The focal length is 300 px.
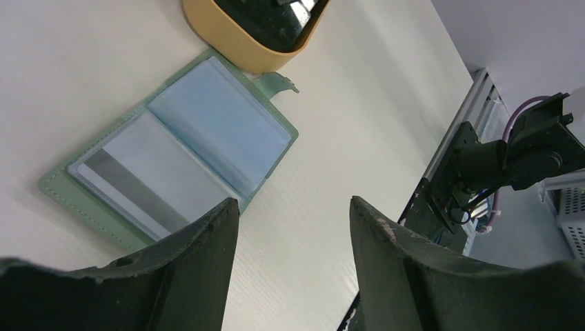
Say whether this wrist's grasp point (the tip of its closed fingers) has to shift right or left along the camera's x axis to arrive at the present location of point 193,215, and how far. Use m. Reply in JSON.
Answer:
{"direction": "left", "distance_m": 0.067}

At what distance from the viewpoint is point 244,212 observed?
0.229m

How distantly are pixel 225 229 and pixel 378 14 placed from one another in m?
0.402

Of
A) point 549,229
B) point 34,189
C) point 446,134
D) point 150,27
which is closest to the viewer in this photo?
point 34,189

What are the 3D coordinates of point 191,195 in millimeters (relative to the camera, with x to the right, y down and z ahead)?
(-71, 19, 199)

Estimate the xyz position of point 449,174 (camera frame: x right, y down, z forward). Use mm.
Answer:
(210, 10, 410)

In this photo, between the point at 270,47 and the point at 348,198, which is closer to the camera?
the point at 270,47

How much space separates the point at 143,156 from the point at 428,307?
17.8cm

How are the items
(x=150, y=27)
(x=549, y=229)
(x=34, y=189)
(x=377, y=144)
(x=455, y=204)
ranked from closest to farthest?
1. (x=34, y=189)
2. (x=150, y=27)
3. (x=377, y=144)
4. (x=455, y=204)
5. (x=549, y=229)

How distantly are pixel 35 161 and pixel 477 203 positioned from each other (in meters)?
0.467

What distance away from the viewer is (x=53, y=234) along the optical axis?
16.0 cm

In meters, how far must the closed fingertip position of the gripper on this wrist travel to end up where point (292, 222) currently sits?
0.108

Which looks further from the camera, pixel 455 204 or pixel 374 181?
pixel 455 204

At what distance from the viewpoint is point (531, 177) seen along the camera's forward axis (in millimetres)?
342

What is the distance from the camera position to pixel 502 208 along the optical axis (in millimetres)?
507

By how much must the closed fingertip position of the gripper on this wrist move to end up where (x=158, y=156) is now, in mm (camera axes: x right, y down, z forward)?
(-87, -25, 41)

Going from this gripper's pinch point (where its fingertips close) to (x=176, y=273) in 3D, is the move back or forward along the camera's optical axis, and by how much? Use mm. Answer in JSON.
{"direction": "back", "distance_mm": 78}

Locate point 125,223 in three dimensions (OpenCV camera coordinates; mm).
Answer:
(-99, 33, 171)

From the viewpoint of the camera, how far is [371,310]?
0.105 metres

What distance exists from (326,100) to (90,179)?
0.723 ft

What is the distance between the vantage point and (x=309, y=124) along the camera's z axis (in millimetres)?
289

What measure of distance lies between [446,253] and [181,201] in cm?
16.2

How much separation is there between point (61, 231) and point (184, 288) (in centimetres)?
13.3

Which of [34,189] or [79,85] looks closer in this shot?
[34,189]

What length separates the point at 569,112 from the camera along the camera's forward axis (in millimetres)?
311

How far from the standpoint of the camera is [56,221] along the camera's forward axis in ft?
0.532

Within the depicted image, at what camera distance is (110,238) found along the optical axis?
16.9cm
